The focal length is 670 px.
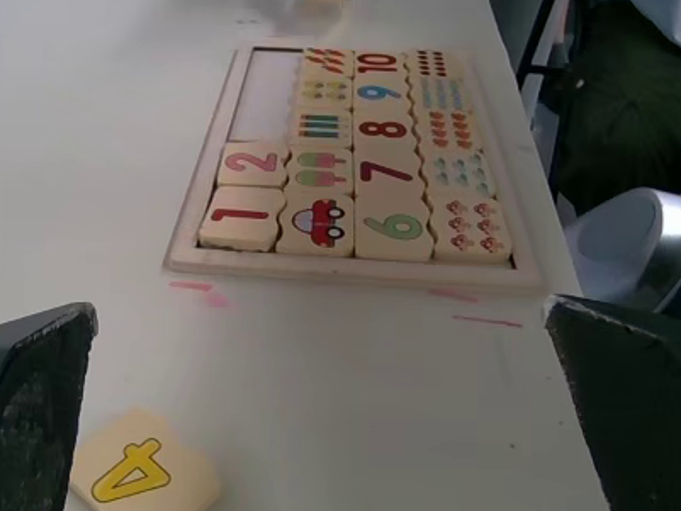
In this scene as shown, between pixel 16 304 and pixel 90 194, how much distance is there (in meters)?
0.067

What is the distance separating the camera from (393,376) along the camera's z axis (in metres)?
0.203

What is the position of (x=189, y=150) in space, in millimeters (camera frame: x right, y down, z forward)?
(-69, -48, 296)

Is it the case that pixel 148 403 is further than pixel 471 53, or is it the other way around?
pixel 471 53

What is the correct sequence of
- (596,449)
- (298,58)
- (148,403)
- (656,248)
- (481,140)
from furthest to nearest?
(656,248) > (298,58) > (481,140) > (148,403) > (596,449)

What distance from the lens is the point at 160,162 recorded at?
28.8 cm

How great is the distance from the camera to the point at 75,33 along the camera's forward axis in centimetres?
39.7

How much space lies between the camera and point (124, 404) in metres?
0.186

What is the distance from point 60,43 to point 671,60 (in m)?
1.032

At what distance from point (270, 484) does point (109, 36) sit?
0.321 meters

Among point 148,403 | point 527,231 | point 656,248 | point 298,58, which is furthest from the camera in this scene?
point 656,248

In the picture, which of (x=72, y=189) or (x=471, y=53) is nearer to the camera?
(x=72, y=189)

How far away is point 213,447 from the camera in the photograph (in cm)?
17.8

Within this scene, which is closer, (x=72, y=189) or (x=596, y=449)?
(x=596, y=449)

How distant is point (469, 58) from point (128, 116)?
0.625ft

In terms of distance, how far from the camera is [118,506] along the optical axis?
16.1 centimetres

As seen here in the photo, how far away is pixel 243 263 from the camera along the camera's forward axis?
0.760 ft

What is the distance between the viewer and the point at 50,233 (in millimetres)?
244

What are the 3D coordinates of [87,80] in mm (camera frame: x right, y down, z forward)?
(-137, -95, 346)

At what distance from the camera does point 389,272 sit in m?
0.233

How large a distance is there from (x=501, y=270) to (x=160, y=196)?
0.443 feet

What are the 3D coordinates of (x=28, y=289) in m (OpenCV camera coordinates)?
(-0.108, 0.012, 0.220)

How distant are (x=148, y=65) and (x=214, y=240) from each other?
17.4 cm
